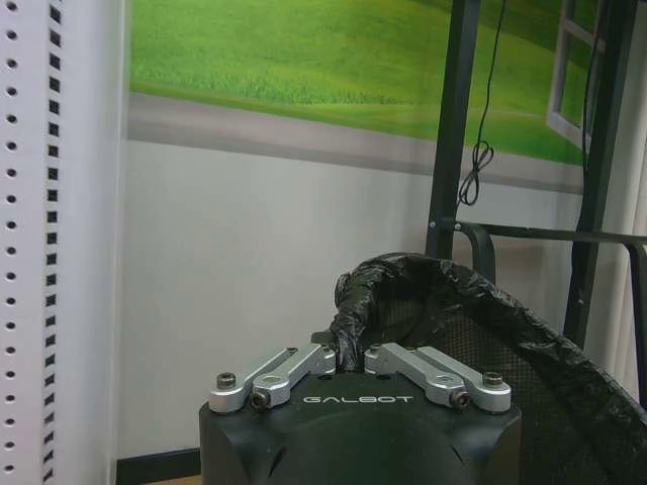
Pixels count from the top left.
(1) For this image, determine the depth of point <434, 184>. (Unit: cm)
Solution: 84.9 centimeters
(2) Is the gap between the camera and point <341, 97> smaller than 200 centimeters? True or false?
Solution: True
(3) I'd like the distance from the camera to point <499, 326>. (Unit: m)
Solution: 0.291 meters
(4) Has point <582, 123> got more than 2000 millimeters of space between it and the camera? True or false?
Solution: False
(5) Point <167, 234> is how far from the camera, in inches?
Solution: 30.2 inches
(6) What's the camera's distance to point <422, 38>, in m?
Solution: 0.920 meters
